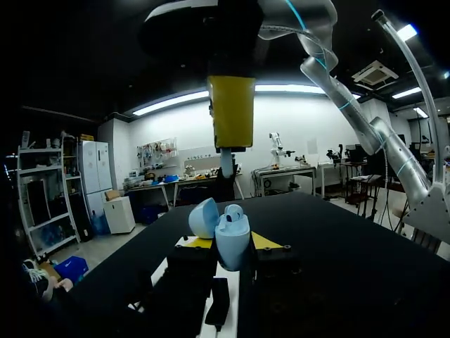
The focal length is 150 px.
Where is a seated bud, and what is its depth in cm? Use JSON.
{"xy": [233, 210], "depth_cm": 11.0}
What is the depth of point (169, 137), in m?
3.128
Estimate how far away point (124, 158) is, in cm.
297.9
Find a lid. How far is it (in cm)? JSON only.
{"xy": [204, 217], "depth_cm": 10.2}
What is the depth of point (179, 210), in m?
0.657
